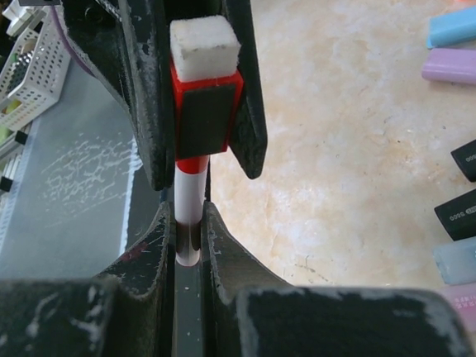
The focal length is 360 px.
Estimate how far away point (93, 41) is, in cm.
11.3
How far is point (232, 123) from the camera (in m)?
0.08
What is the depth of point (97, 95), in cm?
65.1
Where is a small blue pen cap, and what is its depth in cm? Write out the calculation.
Position in the image: (458, 26)
Endpoints: (457, 12), (465, 41)
Apparent span = √((465 − 457)² + (41 − 12)²) = 30 px
Actual span ≈ 2.2 cm
Distance = focal length × actual span ÷ apparent span = 360 × 2.2 ÷ 30 = 26.4 cm
